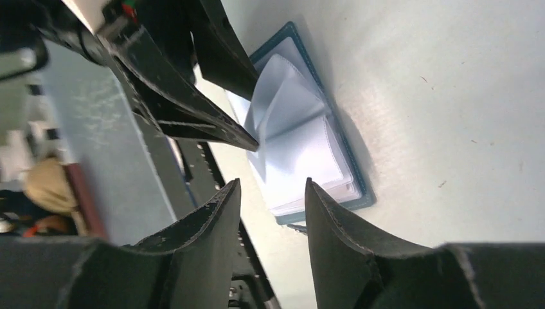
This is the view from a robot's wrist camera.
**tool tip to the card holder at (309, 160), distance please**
Approximately 0.082 meters.

